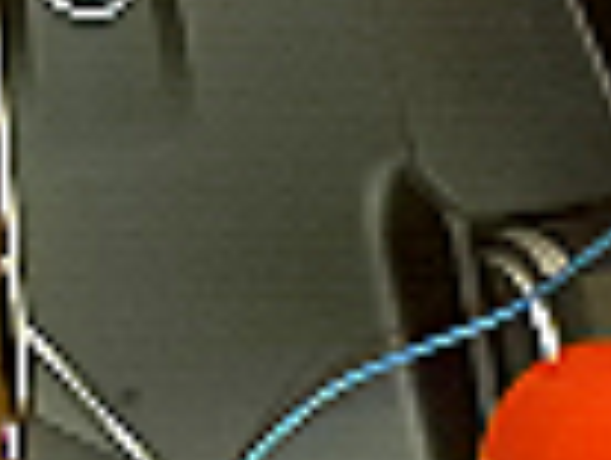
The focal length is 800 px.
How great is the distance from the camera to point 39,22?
0.44 metres

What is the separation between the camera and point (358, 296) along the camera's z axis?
44.0 centimetres

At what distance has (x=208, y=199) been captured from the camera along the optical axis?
0.44 metres

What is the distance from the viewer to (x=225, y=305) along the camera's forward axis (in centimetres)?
42.7

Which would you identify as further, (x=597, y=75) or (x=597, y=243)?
(x=597, y=75)

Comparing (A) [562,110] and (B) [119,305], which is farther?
(A) [562,110]

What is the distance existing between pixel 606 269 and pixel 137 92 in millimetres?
263

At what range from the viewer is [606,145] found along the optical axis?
55.3 cm

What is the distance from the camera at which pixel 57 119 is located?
0.43 meters

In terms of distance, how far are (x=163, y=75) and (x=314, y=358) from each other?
0.578 feet

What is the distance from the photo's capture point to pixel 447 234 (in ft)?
1.44

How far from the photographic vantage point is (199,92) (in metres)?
0.45

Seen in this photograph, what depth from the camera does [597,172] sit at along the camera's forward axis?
54.4cm

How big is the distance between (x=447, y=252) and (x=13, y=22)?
0.27 m

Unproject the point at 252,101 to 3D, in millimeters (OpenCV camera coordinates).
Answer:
(-29, -73, 456)

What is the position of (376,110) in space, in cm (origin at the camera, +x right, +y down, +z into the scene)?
(4.2, -7.1, 46.8)

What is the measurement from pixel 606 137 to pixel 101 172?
13.59 inches

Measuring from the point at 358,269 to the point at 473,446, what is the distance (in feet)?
0.36

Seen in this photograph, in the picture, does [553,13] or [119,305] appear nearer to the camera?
[119,305]

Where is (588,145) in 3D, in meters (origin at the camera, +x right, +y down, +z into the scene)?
(0.199, -0.059, 0.548)
